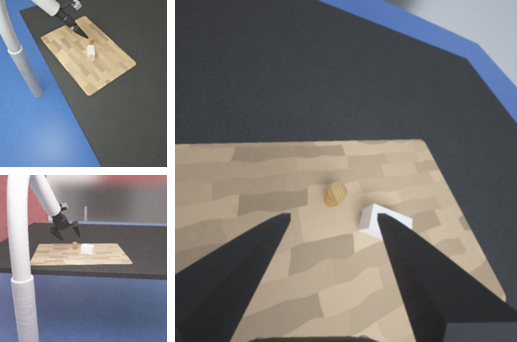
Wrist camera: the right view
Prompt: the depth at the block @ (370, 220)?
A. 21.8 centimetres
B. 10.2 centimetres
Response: A

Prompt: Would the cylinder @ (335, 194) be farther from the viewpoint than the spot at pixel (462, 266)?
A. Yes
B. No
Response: B

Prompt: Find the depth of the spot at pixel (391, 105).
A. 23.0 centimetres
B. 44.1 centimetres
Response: B

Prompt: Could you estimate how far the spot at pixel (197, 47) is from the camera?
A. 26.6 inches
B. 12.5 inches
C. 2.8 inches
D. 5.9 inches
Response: B

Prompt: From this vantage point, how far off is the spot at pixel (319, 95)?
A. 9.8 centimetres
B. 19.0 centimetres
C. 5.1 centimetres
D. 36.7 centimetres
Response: D

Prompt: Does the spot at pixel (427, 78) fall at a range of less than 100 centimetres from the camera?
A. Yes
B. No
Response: A

